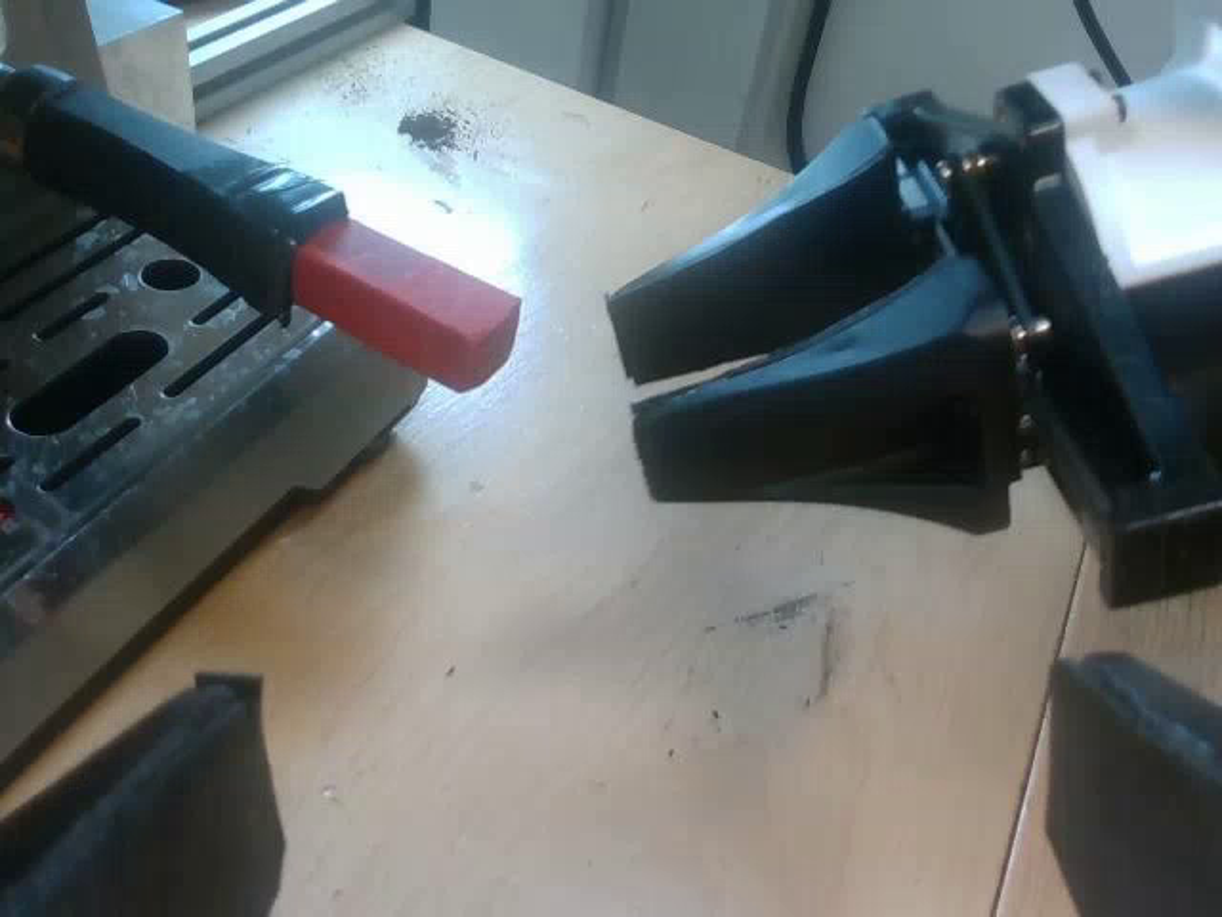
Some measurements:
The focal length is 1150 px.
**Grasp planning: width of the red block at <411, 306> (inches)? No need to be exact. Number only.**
1

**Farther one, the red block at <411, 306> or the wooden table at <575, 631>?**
wooden table

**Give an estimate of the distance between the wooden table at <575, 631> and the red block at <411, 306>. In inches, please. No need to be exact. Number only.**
7

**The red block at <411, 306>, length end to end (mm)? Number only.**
51

